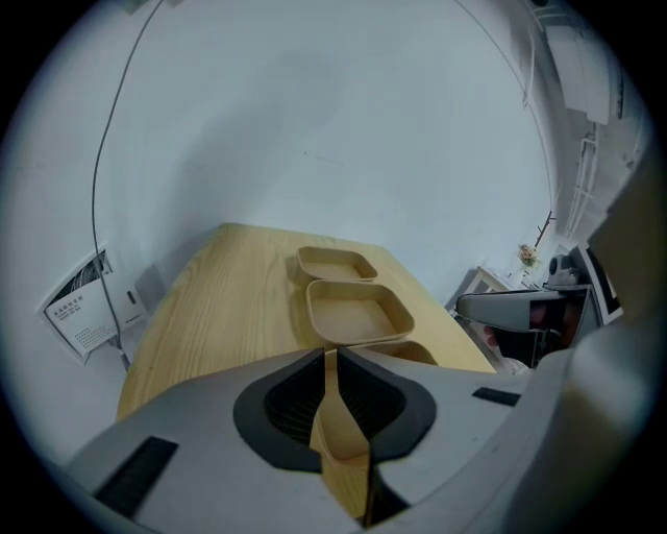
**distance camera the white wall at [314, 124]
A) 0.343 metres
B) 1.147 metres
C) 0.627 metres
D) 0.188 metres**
A)

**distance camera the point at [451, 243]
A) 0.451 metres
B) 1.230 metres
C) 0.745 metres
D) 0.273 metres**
C)

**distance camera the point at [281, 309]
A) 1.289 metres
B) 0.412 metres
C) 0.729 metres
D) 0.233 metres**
D)

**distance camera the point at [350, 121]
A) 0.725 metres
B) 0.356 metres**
B)

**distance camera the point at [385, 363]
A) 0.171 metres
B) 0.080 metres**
B)

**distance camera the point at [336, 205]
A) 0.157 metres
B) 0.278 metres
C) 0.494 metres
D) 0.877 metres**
C)

